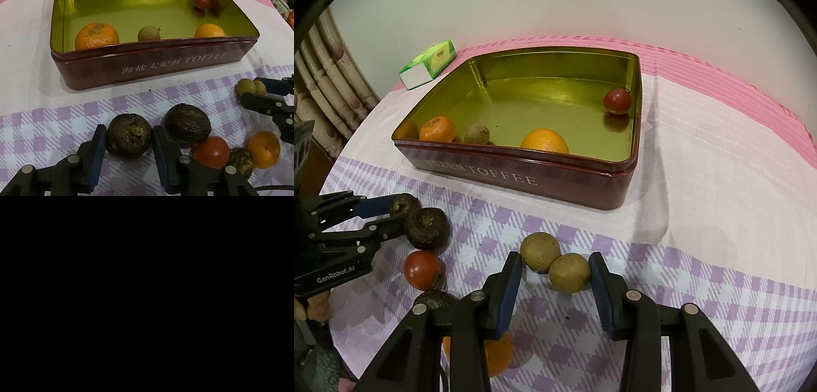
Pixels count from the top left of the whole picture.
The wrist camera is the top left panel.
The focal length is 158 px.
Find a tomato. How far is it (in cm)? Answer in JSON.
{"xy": [202, 1], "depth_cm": 20.3}
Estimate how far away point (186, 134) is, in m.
0.107
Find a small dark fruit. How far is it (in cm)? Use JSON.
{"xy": [240, 159], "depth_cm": 10.0}
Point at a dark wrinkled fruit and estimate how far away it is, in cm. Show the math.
Position in the image: (129, 137)
Opposite edges: (126, 157), (130, 113)
Size in the image = sqrt((130 - 126)**2 + (157 - 113)**2) = 44 px
Real size ~ 3.2 cm
Distance = focal length * real size / size in the image = 158 * 3.2 / 44 = 11.5 cm
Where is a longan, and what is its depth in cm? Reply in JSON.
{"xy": [148, 33], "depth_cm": 15.0}
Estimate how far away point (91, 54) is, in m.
0.105
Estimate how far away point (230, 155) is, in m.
0.106
